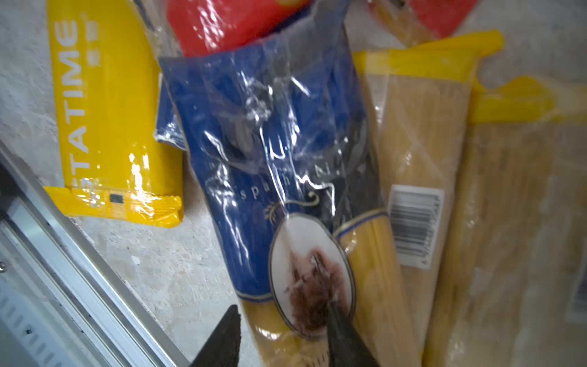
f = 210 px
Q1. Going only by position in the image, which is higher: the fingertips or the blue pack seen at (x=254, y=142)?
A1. In the image, the blue pack seen at (x=254, y=142) appears higher than the fingertips.

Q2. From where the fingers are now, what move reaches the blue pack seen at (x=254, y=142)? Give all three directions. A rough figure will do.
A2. Should be 1 cm left, 7 cm up and 2 cm forward.

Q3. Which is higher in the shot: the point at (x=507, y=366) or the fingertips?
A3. In the shot, the fingertips appear higher than the point at (x=507, y=366).

